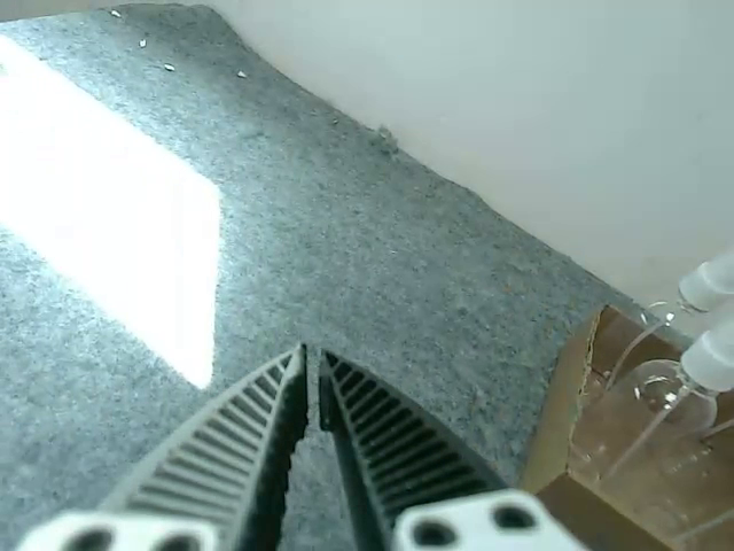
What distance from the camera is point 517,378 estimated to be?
361 millimetres

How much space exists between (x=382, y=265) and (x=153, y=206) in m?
0.17

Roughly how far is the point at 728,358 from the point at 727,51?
0.909 ft

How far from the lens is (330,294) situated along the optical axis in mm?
357

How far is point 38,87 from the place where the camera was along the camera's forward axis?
387 mm

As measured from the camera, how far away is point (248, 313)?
0.31 metres

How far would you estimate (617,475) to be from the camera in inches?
12.65

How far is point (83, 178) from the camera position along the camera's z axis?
338 mm

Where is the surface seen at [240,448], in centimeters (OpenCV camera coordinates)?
(-2.2, 3.0, 9.3)

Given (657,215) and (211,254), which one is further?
(657,215)

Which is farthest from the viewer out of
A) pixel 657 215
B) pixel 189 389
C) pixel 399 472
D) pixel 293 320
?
pixel 657 215

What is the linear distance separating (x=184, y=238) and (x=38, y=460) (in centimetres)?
15.4

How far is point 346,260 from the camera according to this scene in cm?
38.3

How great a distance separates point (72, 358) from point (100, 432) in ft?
0.14

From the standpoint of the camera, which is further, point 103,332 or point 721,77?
point 721,77

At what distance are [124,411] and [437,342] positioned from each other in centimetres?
20.3

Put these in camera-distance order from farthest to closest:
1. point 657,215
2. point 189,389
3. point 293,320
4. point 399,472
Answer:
point 657,215, point 293,320, point 189,389, point 399,472

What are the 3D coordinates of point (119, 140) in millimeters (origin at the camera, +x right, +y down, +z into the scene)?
(-176, -100, 375)

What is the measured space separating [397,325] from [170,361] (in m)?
0.15

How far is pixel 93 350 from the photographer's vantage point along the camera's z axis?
0.26m

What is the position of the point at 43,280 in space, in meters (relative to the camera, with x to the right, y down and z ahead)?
(-0.171, 0.001, 0.277)

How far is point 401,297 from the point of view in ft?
1.25
